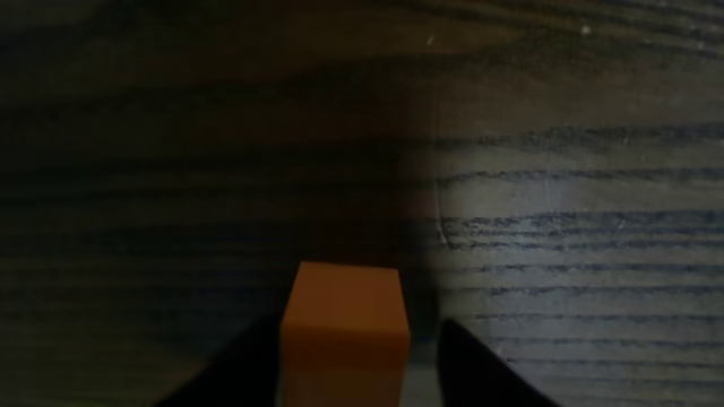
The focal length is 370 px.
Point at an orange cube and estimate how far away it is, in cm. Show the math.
Pixel: (345, 331)
Edge pixels: (281, 334), (408, 334)
Size in pixels = 408 − 281 = 127 px
Physical size ≈ 2.6 cm
Distance from the camera = focal length × physical size ÷ size in pixels = 370 × 2.6 ÷ 127 = 7.6 cm
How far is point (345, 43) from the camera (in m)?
0.08
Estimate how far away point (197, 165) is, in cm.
8.8
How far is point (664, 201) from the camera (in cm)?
9.0
